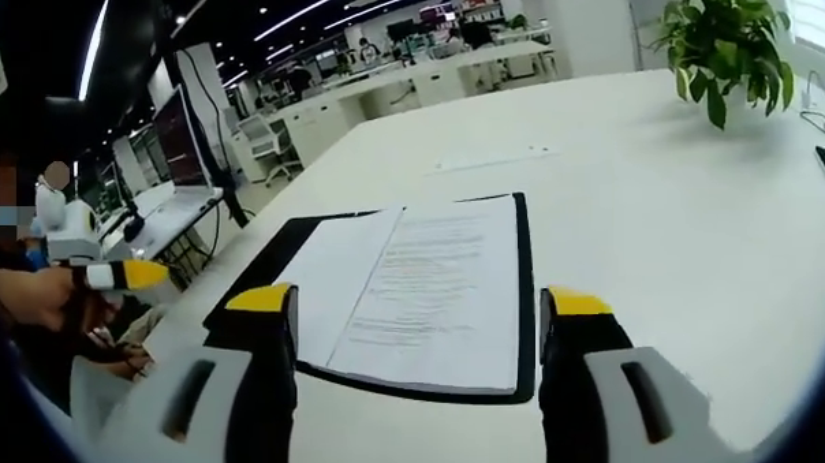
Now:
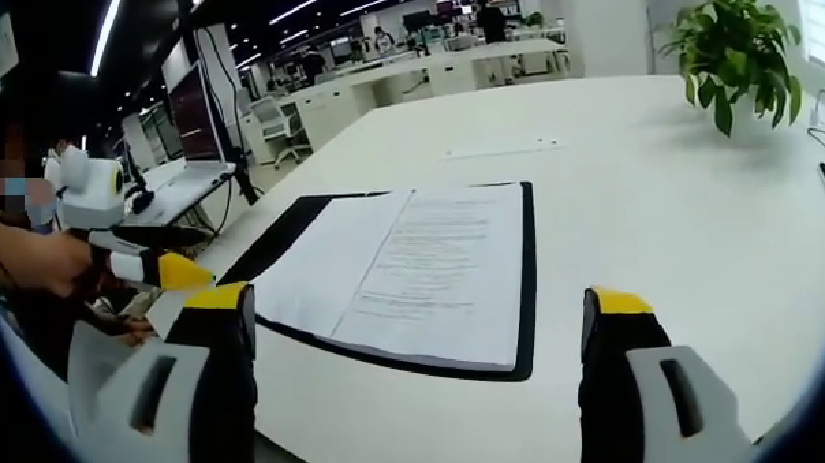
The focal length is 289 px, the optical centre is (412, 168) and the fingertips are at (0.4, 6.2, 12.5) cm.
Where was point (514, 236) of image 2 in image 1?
[509, 252]
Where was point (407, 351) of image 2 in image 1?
[404, 379]
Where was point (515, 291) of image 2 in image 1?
[513, 310]
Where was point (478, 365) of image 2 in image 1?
[478, 389]
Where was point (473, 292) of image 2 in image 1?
[470, 315]
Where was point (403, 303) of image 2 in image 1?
[399, 329]
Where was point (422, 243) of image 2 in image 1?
[416, 265]
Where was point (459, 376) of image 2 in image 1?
[458, 401]
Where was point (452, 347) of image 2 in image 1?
[450, 372]
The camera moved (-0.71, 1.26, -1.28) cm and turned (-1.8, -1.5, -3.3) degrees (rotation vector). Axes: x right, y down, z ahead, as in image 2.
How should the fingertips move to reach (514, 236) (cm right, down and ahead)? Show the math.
Match in image 1: (509, 252)
Lens distortion: too large to triangulate
Estimated depth ≈ 33.2 cm
Right of the camera ≈ 12.4 cm
Down from the camera ≈ 8.4 cm
From the fingertips = (right, down, depth) - fingertips = (12.4, 8.4, 33.2) - (0.4, 6.2, 12.5) = (12.0, 2.2, 20.7) cm
Would closing now pinch that exact spot? no
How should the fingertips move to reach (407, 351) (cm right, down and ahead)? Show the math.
Match in image 1: (404, 379)
Lens distortion: too large to triangulate
Estimated depth ≈ 22.6 cm
Right of the camera ≈ -0.5 cm
Down from the camera ≈ 16.8 cm
From the fingertips = (right, down, depth) - fingertips = (-0.5, 16.8, 22.6) - (0.4, 6.2, 12.5) = (-0.9, 10.6, 10.1) cm
Would closing now pinch that exact spot? no
